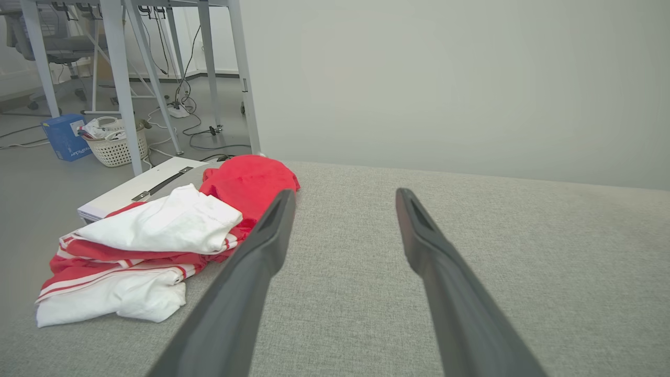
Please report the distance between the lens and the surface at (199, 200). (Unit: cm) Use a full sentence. The surface at (199, 200) lies at roughly 24.6 cm from the camera.
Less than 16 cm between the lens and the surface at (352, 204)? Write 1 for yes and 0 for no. 0
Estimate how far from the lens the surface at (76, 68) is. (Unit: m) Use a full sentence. From where the picture was taken, the surface at (76, 68) is about 1.889 m away.
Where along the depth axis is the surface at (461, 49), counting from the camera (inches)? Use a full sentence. The surface at (461, 49) lies at roughly 20.7 in from the camera.
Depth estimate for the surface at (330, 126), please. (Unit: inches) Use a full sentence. The depth of the surface at (330, 126) is 26.5 in.
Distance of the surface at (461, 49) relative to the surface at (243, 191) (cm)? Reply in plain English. Straight-line distance, the surface at (243, 191) to the surface at (461, 49): 51.9 cm.
